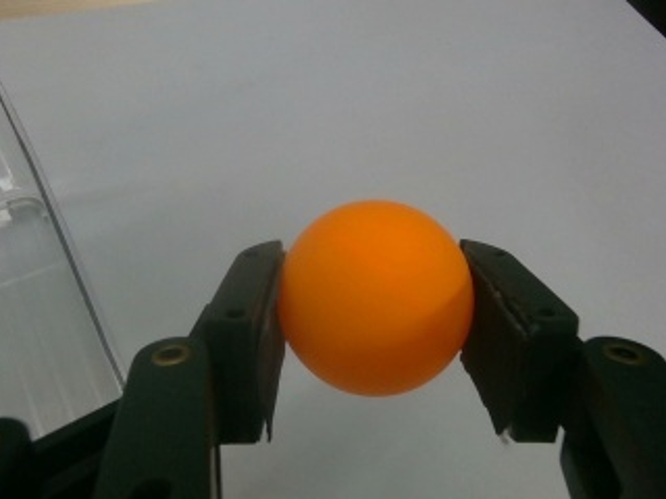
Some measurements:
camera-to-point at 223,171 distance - 0.24 m
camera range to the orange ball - 0.07 m
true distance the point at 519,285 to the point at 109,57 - 0.26 m
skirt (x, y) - not in view
